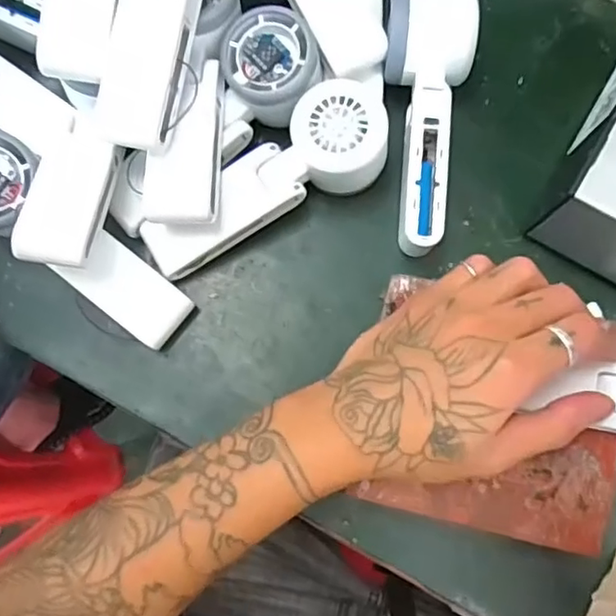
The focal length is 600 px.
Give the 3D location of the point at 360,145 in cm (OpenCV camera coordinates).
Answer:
(3.1, -9.6, 35.6)

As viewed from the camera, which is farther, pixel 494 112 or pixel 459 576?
pixel 494 112

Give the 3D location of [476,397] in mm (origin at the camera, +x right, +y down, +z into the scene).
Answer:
(77, 41, 278)

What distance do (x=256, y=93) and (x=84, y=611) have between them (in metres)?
0.296

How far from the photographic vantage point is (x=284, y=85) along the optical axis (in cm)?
36.4

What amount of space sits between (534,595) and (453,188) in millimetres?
258

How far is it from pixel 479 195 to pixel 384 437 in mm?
195

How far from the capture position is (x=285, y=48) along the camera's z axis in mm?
368

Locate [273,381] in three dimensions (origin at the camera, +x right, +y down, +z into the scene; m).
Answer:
(-0.022, 0.047, 0.385)

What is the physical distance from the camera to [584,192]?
321mm

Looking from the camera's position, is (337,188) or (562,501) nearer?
(562,501)

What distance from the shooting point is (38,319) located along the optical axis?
0.389 m

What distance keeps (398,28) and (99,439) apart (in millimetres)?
800

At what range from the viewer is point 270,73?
369 mm

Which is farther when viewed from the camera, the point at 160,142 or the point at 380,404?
the point at 160,142

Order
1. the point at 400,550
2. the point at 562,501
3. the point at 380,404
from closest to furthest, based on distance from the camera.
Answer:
the point at 380,404, the point at 562,501, the point at 400,550

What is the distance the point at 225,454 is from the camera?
1.013 feet

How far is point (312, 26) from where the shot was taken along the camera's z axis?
0.380m

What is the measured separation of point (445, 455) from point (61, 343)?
0.808ft

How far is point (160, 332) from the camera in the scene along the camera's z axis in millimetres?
373

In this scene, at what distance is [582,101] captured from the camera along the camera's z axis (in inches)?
16.28

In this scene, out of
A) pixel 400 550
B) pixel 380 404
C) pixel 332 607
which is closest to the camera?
pixel 380 404

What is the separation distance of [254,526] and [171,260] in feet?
0.561
